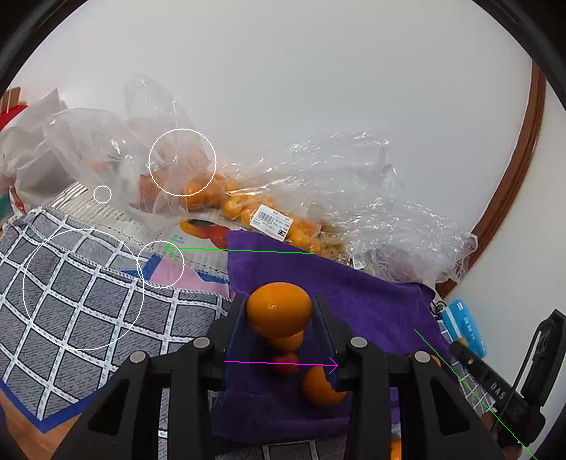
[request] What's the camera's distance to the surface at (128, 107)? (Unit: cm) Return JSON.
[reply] {"result_cm": 13.5}
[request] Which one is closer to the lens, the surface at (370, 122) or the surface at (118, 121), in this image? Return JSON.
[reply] {"result": "surface at (118, 121)"}
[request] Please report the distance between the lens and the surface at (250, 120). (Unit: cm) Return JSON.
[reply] {"result_cm": 31.5}
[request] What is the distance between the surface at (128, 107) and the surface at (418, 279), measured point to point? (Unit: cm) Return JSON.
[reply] {"result_cm": 52.7}
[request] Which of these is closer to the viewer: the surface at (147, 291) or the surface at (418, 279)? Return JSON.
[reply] {"result": "surface at (147, 291)"}
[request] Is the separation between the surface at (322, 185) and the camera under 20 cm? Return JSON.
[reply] {"result": false}
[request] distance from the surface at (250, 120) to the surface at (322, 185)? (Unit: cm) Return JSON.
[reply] {"result_cm": 16.1}
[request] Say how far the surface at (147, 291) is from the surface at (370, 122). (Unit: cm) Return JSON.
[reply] {"result_cm": 42.3}
